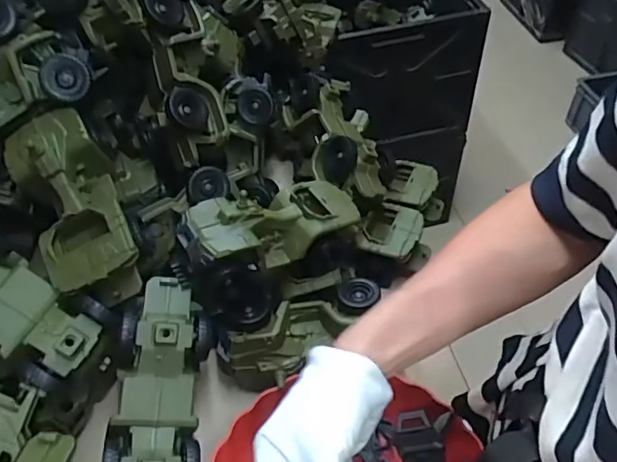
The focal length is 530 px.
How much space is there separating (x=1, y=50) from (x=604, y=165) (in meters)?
0.497

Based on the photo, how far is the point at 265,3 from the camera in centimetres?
69.7

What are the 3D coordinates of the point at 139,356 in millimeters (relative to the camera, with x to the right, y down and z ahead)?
(-152, 113, 478)

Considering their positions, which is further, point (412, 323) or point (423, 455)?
point (423, 455)

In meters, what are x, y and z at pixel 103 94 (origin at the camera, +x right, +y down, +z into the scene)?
(-0.211, -0.141, 0.549)

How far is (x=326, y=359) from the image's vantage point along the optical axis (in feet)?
1.149

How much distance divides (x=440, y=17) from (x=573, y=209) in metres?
0.882

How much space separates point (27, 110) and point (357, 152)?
333 millimetres

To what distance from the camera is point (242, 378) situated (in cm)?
54.8

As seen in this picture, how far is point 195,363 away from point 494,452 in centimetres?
27.4

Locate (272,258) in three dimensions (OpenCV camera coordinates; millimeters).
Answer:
(-36, 28, 533)

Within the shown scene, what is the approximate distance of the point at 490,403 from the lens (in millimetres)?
440

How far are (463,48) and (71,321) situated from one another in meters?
1.032

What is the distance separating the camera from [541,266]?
0.372 metres

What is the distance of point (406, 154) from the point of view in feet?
4.543

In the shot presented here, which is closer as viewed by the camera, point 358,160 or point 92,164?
point 92,164

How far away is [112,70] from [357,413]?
15.72 inches

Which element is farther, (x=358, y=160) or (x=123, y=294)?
(x=358, y=160)

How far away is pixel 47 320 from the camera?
0.450m

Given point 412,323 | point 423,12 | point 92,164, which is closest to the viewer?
point 412,323

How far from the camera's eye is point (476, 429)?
1.500ft

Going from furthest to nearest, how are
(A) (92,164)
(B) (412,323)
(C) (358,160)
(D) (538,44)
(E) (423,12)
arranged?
(D) (538,44) > (E) (423,12) > (C) (358,160) > (A) (92,164) > (B) (412,323)

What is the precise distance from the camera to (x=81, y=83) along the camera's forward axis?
1.613 feet
